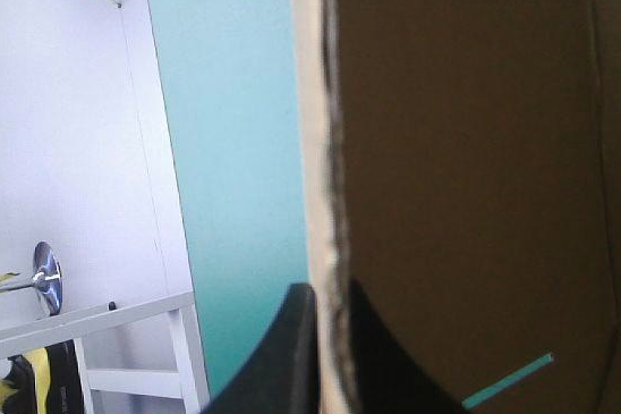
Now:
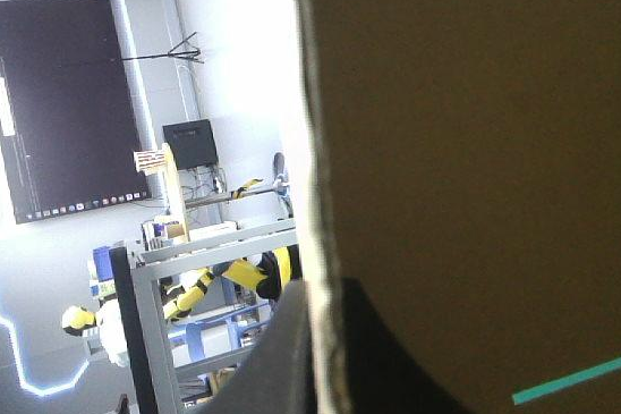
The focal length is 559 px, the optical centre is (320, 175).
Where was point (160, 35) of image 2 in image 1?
out of view
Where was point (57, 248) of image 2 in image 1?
out of view
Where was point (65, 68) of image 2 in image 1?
out of view
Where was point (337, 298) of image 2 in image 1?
on the gripper
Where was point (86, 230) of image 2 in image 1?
out of view
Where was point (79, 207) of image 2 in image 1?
out of view
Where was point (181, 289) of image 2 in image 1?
out of view
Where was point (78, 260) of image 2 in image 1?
out of view
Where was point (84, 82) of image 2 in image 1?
out of view
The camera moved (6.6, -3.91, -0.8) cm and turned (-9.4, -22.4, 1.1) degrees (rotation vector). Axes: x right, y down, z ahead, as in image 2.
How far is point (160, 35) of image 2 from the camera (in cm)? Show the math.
Match in image 1: out of view, so can't triangulate
Depth ≈ 620.5 cm
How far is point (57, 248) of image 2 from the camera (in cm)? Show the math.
Match in image 1: out of view, so can't triangulate
Depth ≈ 558.5 cm
